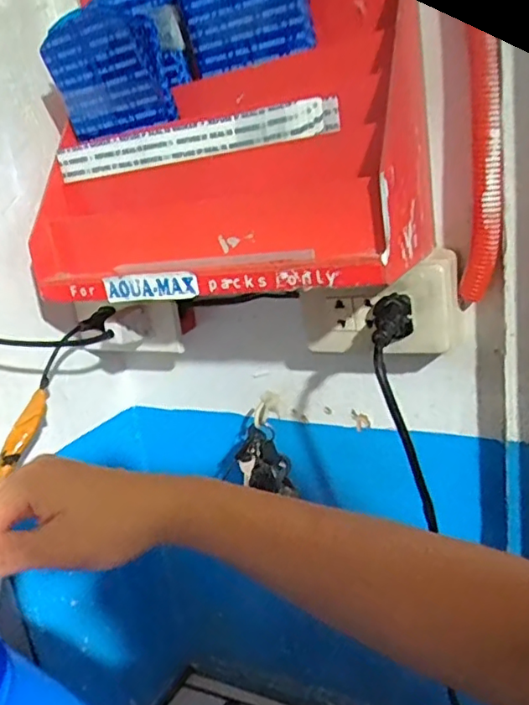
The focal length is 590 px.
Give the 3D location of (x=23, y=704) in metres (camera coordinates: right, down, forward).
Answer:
(-0.123, 0.180, 0.299)

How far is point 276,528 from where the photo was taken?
328 mm

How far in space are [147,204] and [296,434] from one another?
0.262 metres

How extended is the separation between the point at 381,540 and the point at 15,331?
38.1 centimetres

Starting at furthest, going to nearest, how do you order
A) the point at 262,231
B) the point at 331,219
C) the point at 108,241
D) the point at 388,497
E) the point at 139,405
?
1. the point at 139,405
2. the point at 388,497
3. the point at 108,241
4. the point at 262,231
5. the point at 331,219

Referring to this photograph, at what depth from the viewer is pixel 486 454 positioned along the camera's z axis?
507 millimetres

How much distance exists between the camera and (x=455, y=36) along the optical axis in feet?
1.382

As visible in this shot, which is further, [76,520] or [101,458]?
[101,458]

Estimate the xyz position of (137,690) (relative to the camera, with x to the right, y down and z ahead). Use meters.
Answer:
(-0.155, 0.410, 0.709)

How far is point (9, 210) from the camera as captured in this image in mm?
525

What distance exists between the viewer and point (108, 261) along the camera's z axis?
20.12 inches

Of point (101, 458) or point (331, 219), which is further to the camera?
point (101, 458)

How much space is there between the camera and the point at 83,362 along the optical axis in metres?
0.622

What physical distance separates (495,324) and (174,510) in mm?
284

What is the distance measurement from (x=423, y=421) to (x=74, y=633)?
1.397 feet

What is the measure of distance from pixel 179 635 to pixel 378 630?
1.769 feet

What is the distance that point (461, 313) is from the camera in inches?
18.33

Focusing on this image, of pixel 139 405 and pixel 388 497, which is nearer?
pixel 388 497

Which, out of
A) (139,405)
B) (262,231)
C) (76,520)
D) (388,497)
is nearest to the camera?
(76,520)

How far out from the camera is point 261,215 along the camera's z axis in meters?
0.435

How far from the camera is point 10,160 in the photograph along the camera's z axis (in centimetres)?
53.0

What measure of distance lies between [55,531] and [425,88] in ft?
1.331

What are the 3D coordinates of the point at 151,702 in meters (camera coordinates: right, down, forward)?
(-0.141, 0.437, 0.730)
